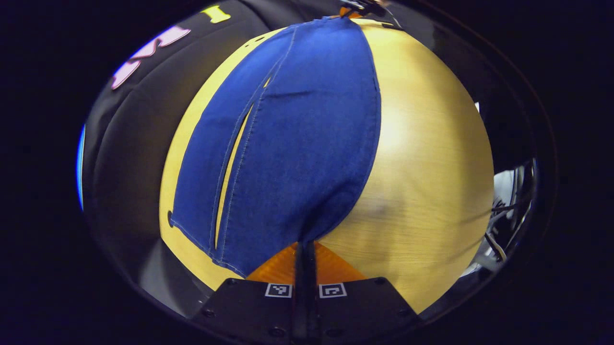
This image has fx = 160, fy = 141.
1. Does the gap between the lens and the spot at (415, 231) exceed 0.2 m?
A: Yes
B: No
B
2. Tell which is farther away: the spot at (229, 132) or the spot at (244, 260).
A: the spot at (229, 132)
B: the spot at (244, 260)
A
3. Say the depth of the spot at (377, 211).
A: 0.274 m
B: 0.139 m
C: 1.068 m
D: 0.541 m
B
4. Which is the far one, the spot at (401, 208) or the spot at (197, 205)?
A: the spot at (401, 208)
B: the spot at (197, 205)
B
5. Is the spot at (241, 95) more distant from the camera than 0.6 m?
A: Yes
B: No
B
